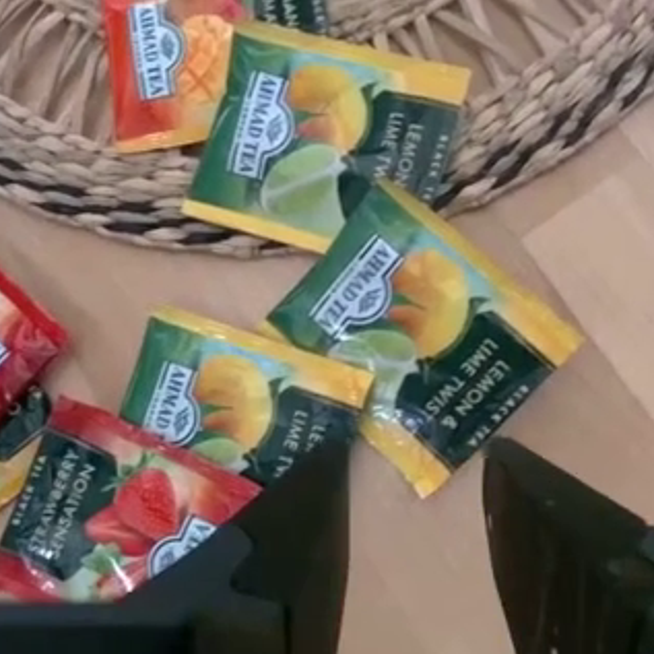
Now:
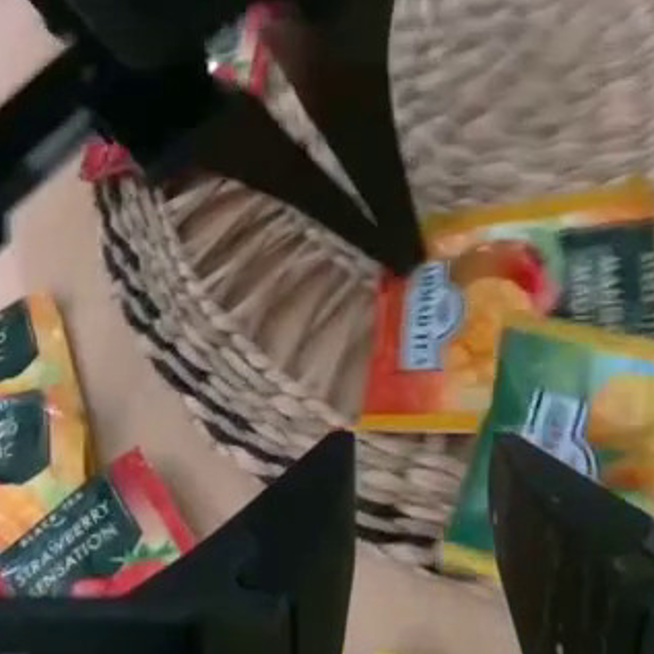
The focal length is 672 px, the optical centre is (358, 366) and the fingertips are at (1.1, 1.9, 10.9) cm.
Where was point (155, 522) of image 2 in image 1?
out of view
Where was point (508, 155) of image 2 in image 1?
out of view
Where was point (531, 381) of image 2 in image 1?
[250, 68]
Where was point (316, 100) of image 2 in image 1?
out of view
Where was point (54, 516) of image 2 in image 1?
out of view
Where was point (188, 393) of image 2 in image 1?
out of view
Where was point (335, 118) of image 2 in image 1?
out of view
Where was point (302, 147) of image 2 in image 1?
out of view
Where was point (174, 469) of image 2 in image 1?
out of view
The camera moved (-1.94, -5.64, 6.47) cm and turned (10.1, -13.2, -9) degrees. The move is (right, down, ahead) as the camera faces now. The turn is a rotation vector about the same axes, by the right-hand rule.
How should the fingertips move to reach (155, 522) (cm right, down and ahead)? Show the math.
In image 1: out of view, so can't triangulate
Estimated depth ≈ 18.8 cm
Right of the camera = (x - centre x) * depth / focal length = (155 - 358) * 18.8 / 672 = -5.7 cm
Down from the camera = (y - centre y) * depth / focal length = (522 - 366) * 18.8 / 672 = 4.4 cm
Offset = (right, down, depth) - fingertips = (-5.7, 4.4, 18.8) - (1.1, 1.9, 10.9) = (-6.8, 2.5, 7.9) cm
If I closed now, would that point be between the fingertips? no
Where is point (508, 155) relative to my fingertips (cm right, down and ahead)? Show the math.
In image 1: out of view, so can't triangulate
Estimated depth ≈ 19.6 cm
Right of the camera = (x - centre x) * depth / focal length = (508 - 358) * 19.6 / 672 = 4.4 cm
Down from the camera = (y - centre y) * depth / focal length = (155 - 366) * 19.6 / 672 = -6.2 cm
Offset = (right, down, depth) - fingertips = (4.4, -6.2, 19.6) - (1.1, 1.9, 10.9) = (3.3, -8.1, 8.7) cm
If I closed now, would that point be between the fingertips? no
